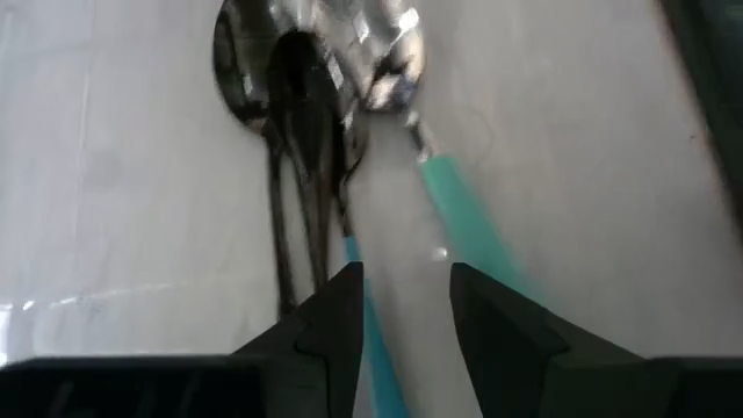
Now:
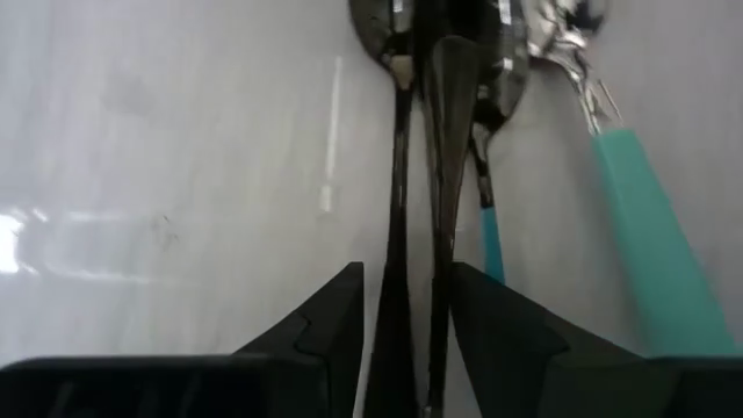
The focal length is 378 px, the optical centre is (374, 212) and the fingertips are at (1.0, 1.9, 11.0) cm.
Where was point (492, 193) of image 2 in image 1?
[353, 223]
